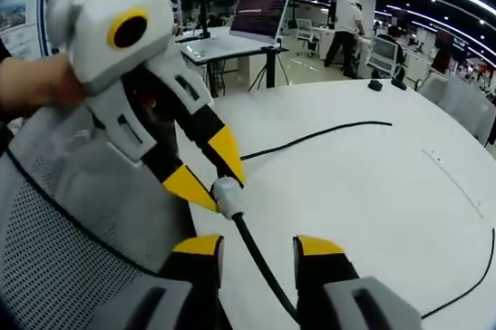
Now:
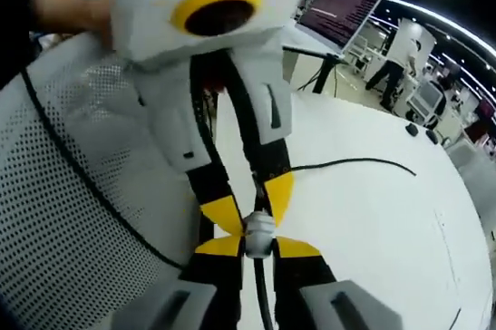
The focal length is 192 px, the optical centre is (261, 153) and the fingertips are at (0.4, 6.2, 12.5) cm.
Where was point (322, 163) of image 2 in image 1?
[285, 144]
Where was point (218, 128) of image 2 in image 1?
[178, 144]
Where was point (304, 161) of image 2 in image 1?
[266, 146]
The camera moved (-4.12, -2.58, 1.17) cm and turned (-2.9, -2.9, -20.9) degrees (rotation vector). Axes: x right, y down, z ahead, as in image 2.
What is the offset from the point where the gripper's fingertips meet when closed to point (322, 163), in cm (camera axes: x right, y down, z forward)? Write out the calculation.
Same point in image 1: (285, 144)
Lens distortion: too large to triangulate
Depth by eye ≈ 36.1 cm
Right of the camera ≈ 11.8 cm
Down from the camera ≈ 1.9 cm
From the fingertips = (right, down, depth) - fingertips = (11.8, 1.9, 36.1) - (0.4, 6.2, 12.5) = (11.4, -4.3, 23.6) cm
Between the fingers? no
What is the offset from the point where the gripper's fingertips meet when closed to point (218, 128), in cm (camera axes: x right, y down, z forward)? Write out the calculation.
Same point in image 1: (178, 144)
Lens distortion: too large to triangulate
Depth by eye ≈ 35.5 cm
Right of the camera ≈ -8.3 cm
Down from the camera ≈ -4.9 cm
From the fingertips = (right, down, depth) - fingertips = (-8.3, -4.9, 35.5) - (0.4, 6.2, 12.5) = (-8.7, -11.1, 23.0) cm
Between the fingers? no
